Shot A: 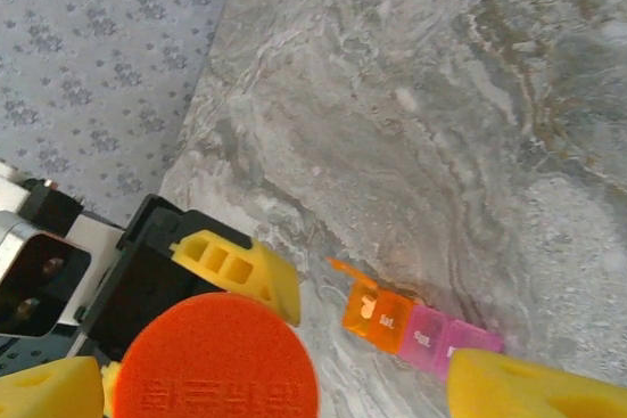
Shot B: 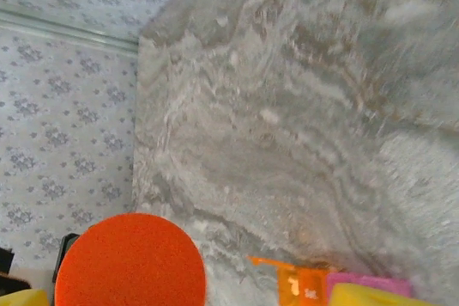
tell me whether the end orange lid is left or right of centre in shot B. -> left
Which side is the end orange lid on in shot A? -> left
